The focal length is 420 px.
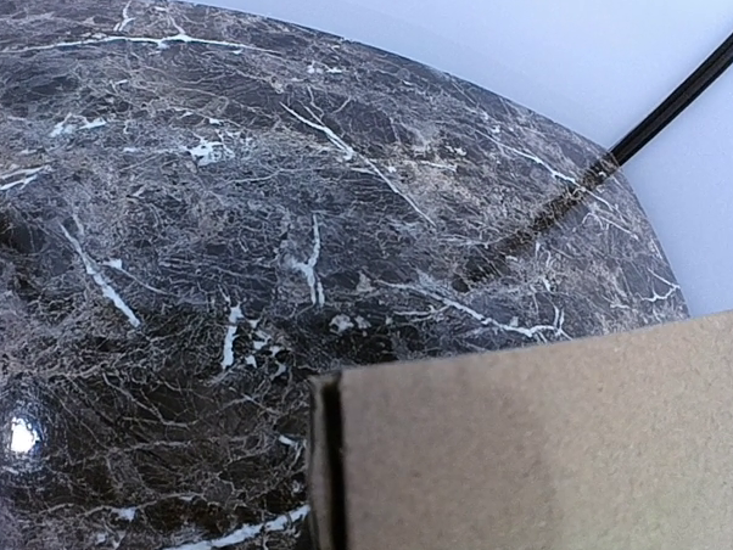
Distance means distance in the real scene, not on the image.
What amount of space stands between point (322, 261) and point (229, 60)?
0.23 m

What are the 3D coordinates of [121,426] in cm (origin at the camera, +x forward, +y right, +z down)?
(17.6, -12.3, 7.7)

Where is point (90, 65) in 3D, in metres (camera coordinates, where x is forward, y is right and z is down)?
(0.273, -0.236, -0.182)

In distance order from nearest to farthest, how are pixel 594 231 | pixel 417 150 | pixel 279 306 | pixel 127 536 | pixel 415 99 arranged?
pixel 127 536 → pixel 279 306 → pixel 417 150 → pixel 415 99 → pixel 594 231

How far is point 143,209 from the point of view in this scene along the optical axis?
239mm

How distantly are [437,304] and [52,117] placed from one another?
327mm

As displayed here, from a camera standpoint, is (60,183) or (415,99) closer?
(60,183)

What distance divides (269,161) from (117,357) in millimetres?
181

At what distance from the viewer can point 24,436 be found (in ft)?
0.49

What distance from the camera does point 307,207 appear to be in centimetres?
29.7

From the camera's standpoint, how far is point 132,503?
0.16 meters

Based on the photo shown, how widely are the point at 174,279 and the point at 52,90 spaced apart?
205 mm

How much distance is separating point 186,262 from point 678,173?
828 mm

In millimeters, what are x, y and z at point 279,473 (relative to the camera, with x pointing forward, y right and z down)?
(201, -45, 105)

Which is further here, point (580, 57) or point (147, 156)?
point (580, 57)

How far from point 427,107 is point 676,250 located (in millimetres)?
559

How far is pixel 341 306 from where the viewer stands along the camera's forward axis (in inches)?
10.58

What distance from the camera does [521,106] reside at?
0.58 meters

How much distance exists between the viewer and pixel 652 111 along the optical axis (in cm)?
64.8

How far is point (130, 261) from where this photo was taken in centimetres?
22.0

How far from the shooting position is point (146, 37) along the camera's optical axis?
318 millimetres

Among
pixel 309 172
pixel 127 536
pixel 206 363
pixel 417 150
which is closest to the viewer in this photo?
pixel 127 536

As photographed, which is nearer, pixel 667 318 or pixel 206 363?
pixel 206 363
